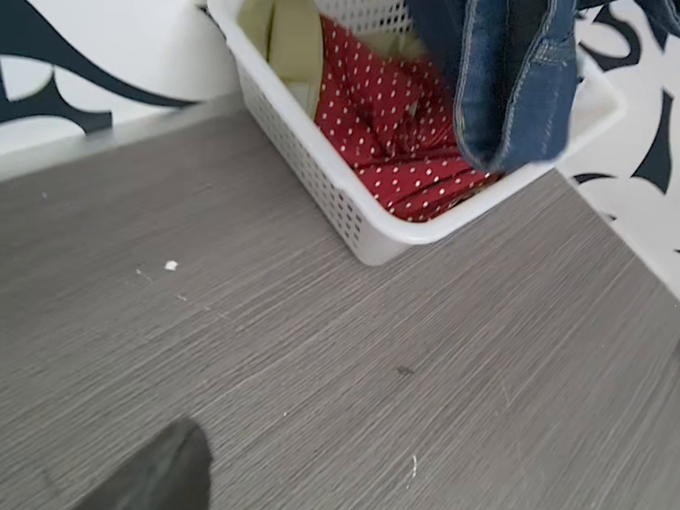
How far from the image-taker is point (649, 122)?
0.541 metres

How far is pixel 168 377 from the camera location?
0.394 meters

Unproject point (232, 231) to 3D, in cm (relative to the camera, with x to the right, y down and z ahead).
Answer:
(-7.7, -2.1, 45.6)

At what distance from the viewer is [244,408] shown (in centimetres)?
39.4

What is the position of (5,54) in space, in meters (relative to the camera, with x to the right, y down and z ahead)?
(-0.217, -0.129, 0.406)

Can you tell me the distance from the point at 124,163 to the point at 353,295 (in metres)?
0.200

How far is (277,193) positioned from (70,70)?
0.171m

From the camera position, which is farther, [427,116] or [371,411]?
[427,116]

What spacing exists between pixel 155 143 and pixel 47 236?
3.97 inches

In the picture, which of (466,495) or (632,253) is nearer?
(466,495)

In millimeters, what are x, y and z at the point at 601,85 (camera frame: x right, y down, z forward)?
(278, -167, 527)

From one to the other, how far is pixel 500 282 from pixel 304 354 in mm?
184

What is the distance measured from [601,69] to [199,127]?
42.7 cm

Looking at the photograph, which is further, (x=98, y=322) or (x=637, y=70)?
(x=637, y=70)

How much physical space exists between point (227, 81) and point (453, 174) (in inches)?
9.54

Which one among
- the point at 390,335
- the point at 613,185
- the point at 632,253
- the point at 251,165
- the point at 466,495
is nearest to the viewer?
the point at 466,495

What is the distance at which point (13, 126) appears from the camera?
453mm

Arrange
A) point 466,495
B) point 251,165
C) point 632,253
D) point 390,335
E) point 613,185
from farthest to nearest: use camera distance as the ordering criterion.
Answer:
point 613,185, point 632,253, point 251,165, point 390,335, point 466,495

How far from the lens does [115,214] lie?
442 mm

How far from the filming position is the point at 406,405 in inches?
16.40

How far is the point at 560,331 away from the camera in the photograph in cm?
47.9

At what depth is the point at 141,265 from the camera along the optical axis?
0.427 m

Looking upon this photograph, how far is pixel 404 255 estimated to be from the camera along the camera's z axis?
1.580ft
